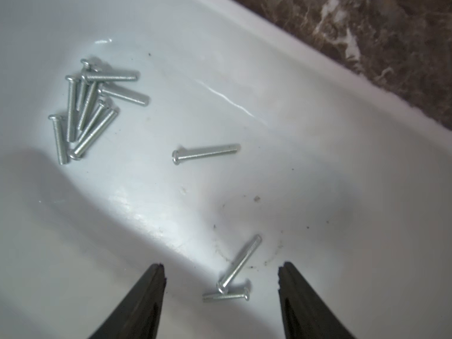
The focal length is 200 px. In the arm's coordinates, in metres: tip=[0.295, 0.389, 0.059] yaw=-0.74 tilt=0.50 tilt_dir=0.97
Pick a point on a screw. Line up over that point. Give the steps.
Screw: pixel (247, 252)
Spot straight below the gripper: (224, 243)
Gap right in the image ≈ 0.016 m
Gap up in the image ≈ -0.004 m
Image right, in the arm's axes = (cos(yaw), sin(yaw)) = (cos(-0.74), sin(-0.74)) = (0.738, -0.674)
Image up, in the arm's axes = (-sin(yaw), cos(yaw)) = (0.674, 0.738)
Move = gap right · image right + gap up · image up = 0.016 · (0.738, -0.674) + (-0.004) · (0.674, 0.738) = (0.009, -0.014) m
Goal = tip + move = (0.295, 0.389) + (0.009, -0.014) = (0.304, 0.375) m
Distance to move = √(0.009² + (-0.014)²) = 0.017 m
Already lined up (within 0.02 m)? 0.017 < 0.02, so yes
